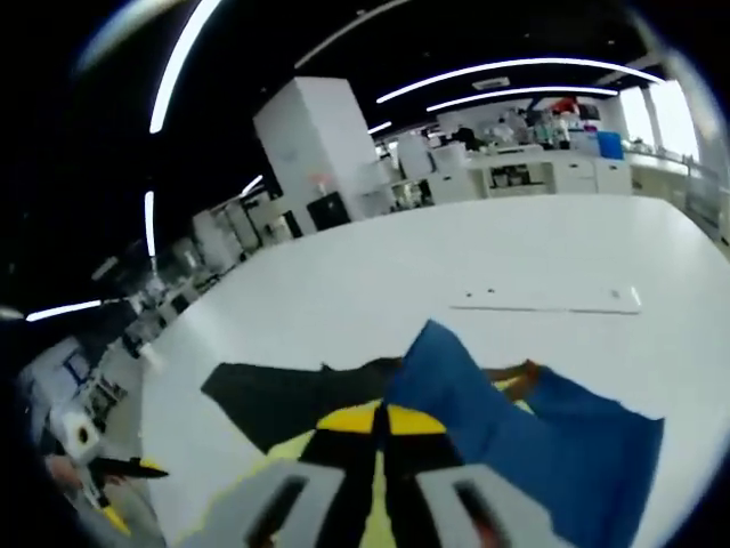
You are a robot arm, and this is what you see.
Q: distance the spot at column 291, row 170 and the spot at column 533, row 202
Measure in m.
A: 2.805 m
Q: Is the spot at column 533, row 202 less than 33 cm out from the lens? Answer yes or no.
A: no
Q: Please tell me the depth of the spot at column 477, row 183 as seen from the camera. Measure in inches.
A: 83.5 in
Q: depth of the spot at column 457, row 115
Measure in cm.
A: 467.2 cm
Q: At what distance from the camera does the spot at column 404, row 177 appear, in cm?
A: 222.6 cm
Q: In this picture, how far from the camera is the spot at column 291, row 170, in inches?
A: 101.5 in
